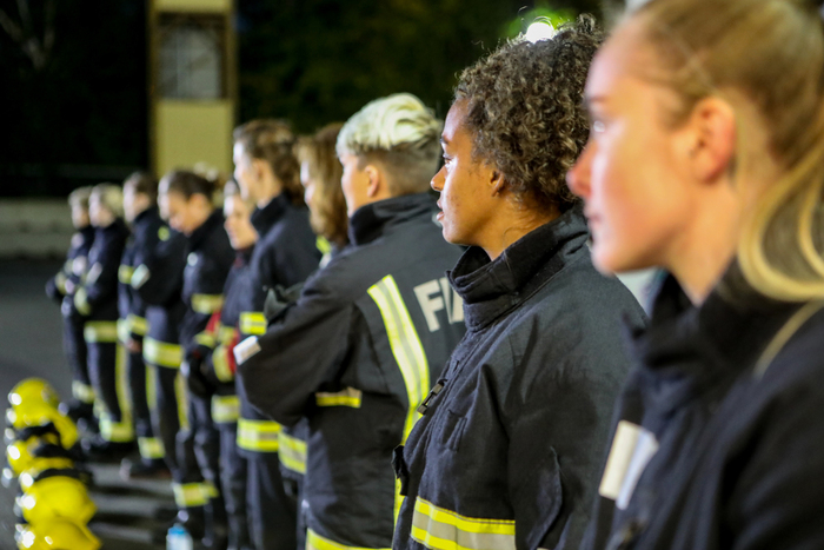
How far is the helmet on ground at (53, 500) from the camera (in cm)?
351.0
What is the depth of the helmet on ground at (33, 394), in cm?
487.5
